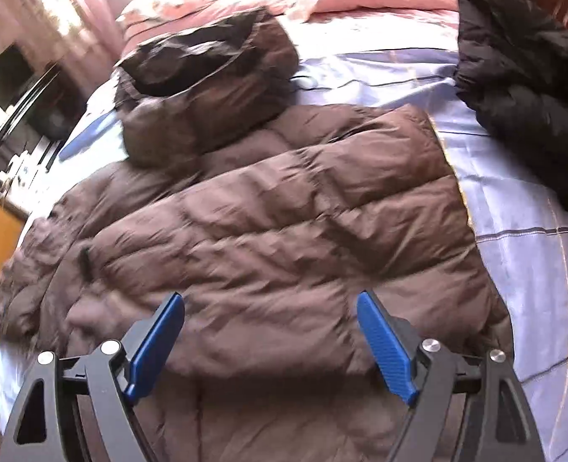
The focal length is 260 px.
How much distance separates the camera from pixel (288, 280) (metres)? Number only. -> 0.196
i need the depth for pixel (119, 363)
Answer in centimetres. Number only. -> 6.3
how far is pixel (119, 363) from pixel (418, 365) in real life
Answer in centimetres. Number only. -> 9.5
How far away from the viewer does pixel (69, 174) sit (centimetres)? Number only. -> 43.7
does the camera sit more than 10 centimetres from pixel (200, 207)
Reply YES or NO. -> YES.
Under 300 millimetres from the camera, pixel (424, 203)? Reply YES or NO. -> YES.
